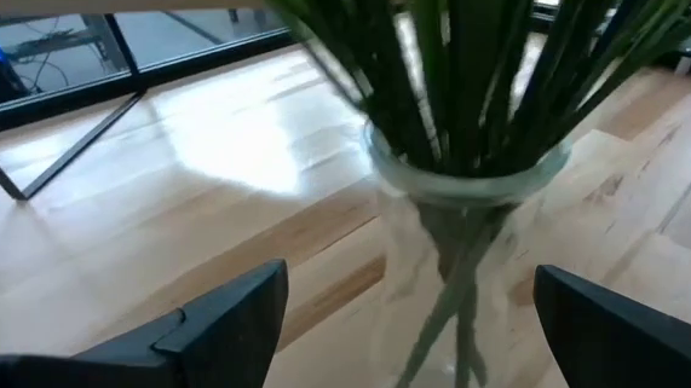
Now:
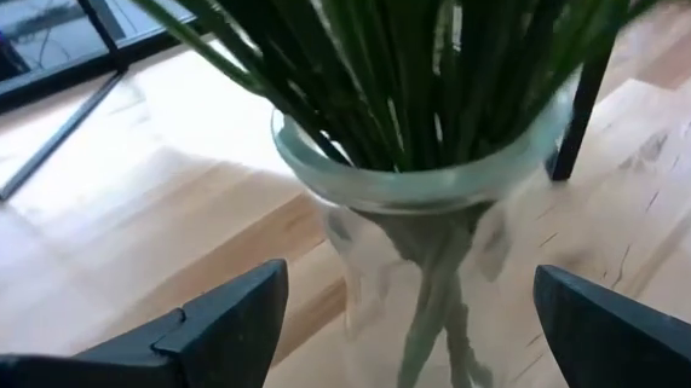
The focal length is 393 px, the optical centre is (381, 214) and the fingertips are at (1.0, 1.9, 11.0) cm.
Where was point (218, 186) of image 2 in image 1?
[222, 202]
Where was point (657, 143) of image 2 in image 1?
[615, 182]
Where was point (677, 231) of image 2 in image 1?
[629, 252]
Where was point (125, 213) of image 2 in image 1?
[136, 219]
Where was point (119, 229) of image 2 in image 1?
[127, 234]
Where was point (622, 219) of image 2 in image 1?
[584, 241]
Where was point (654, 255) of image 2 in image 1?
[611, 270]
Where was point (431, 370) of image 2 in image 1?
[438, 354]
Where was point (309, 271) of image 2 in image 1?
[306, 276]
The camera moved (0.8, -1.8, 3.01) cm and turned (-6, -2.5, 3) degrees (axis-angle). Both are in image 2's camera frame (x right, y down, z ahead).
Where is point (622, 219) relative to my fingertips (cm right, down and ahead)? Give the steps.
Same point in image 1: (584, 241)
Lens distortion: small
Corrected for the turn = (584, 241) rotated by (6, 2.5, -3) degrees = (606, 189)
Shift in y = 189 - 219 = -30 px
Pixels from centre = 189 - 214 = -25 px
Depth = (focal length * move down - pixels from centre * move ahead) / shift = (393 * (-1.8) - (-25) * 3.01) / (-30) = (-707.4 - (-75.25)) / (-30) = -632.15 / (-30) = 21.1 cm
Right of the camera: about 13.1 cm
Down from the camera: about 0.2 cm
Offset = (right, down, depth) - fingertips = (13.1, 0.2, 21.1) - (1.0, 1.9, 11.0) = (12.1, -1.7, 10.1) cm
Between the fingers? no
